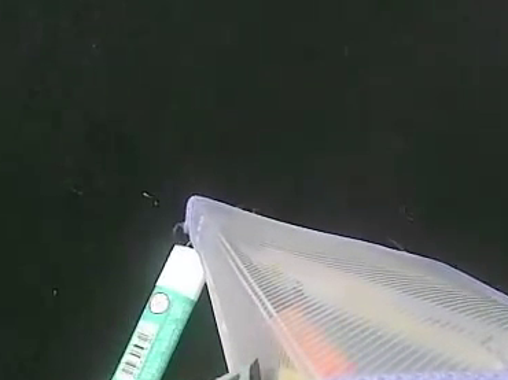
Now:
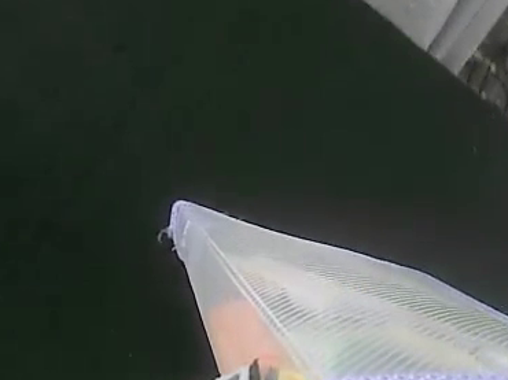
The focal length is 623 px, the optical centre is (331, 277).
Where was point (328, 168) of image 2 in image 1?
[233, 11]
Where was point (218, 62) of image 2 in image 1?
out of view
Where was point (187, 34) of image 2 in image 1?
out of view
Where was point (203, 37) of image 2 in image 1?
out of view
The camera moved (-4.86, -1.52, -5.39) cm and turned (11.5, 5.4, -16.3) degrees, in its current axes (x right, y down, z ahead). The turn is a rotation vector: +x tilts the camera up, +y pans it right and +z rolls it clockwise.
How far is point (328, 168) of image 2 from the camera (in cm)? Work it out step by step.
In image 1: (233, 11)
Lens distortion: small
Without the rotation = (233, 11) rotated by (-11.5, -5.4, 16.3) degrees = (239, 121)
Disparity in x = 239 - 328 = -89 px
Pixels from centre = 239 - 331 = -92 px
Depth = (focal length * move right - pixels from centre * move ahead) / disparity = (623 * (-4.86) - (-92) * (-5.39)) / (-89) = (-3027.78 - 495.88) / (-89) = -3523.66 / (-89) = 39.6 cm
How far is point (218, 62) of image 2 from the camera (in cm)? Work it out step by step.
In image 1: out of view, so can't triangulate
Estimated depth ~ 37.7 cm
